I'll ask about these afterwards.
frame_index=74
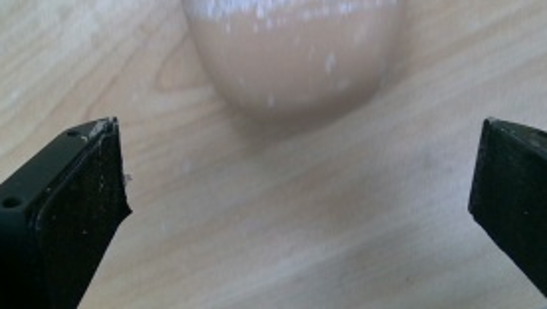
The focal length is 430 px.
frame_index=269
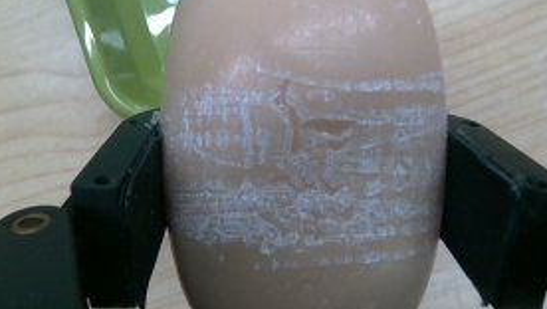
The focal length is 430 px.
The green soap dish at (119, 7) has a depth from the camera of 15.7cm.
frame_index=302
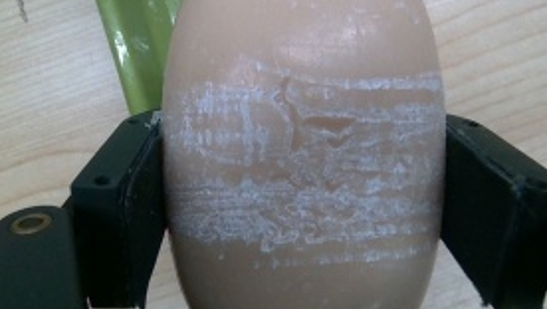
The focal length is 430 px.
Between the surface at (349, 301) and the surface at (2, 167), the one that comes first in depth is the surface at (349, 301).
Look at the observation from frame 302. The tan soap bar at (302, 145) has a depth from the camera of 7.1cm.
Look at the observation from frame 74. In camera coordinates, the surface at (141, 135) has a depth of 14.1cm.
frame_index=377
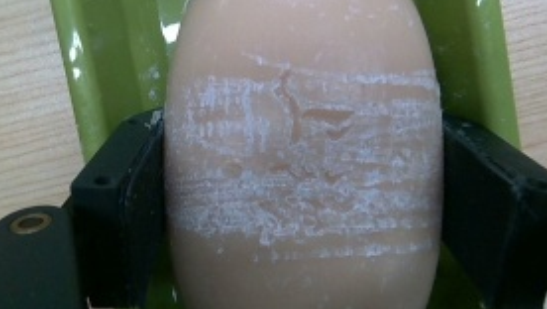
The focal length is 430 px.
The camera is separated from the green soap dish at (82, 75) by 9.4cm.
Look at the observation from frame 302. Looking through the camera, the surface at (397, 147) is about 7.4cm away.
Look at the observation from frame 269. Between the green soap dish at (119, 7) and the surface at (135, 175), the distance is 11.1cm.
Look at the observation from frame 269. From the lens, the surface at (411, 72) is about 7.4cm away.
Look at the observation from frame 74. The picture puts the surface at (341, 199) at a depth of 14.3cm.
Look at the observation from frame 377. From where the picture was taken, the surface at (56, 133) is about 12.9cm away.
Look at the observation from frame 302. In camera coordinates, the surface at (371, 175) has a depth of 7.3cm.
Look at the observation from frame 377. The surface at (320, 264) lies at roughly 7.5cm from the camera.
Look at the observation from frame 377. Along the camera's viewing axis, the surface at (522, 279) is 7.5cm out.
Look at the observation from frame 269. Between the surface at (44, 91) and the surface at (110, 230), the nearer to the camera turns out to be the surface at (110, 230).
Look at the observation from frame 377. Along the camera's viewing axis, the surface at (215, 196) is 7.6cm out.
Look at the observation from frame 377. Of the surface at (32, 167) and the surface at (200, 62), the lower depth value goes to the surface at (200, 62).
